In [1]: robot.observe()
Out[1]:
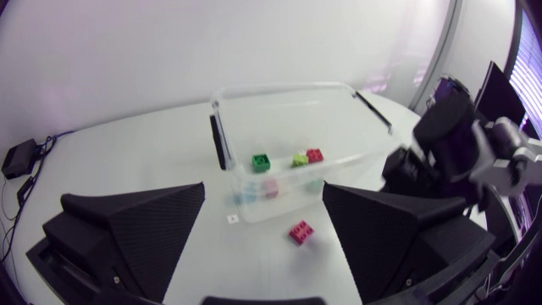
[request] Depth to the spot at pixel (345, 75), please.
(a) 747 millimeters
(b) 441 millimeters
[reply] a
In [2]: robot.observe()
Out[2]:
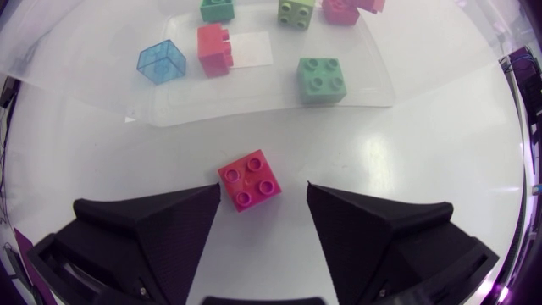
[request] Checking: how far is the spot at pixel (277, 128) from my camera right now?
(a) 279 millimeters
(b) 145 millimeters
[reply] b
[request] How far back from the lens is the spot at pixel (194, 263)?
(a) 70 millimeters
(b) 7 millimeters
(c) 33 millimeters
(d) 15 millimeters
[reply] a
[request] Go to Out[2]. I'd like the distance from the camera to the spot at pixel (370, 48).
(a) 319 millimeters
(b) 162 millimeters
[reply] b
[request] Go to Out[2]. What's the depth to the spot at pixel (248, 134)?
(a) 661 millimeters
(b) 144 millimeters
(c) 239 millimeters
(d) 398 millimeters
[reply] b
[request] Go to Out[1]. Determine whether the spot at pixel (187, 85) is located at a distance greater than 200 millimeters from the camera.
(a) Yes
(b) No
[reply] a
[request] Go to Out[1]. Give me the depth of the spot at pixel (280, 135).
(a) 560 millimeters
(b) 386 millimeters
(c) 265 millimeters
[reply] b
